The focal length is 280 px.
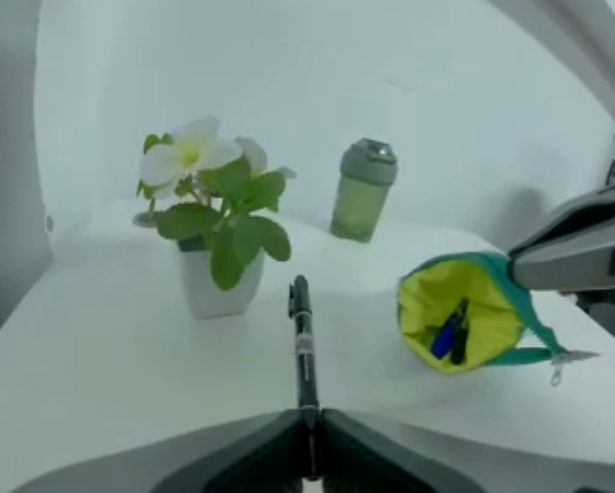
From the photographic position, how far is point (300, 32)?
471mm

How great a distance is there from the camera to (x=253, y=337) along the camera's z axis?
0.215 meters

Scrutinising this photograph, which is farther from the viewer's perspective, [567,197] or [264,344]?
[567,197]

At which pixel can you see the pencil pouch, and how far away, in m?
[464,312], 0.180 m

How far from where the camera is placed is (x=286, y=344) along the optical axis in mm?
215

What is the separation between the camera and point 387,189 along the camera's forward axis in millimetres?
422

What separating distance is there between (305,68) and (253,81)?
10.3cm

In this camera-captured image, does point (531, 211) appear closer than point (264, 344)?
No

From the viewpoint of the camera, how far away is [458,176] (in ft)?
2.266

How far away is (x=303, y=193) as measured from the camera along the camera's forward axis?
0.618 meters

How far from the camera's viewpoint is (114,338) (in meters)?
0.179

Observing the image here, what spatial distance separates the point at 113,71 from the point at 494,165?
3.029ft

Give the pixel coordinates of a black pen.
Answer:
(300,335)

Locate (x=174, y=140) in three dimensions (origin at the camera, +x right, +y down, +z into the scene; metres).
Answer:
(-0.086, -0.070, 0.171)

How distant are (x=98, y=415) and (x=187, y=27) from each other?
583 mm

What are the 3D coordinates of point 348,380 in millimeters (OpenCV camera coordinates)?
(30, 99, 193)

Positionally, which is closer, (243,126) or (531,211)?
(243,126)

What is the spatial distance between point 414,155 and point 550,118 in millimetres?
519

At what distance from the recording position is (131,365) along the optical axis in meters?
0.163
